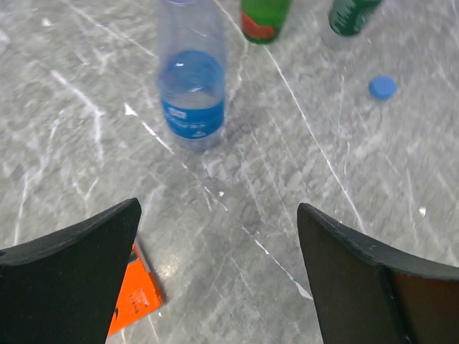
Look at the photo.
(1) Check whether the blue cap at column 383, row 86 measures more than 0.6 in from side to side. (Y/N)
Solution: Y
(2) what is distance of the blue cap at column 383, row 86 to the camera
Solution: Depth: 15.0 in.
